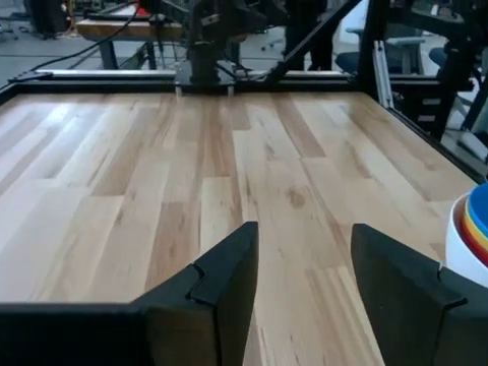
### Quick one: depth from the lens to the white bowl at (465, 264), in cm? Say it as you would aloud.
twenty-five centimetres

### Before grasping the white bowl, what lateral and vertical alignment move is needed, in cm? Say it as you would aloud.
right by thirteen centimetres, then down by eight centimetres

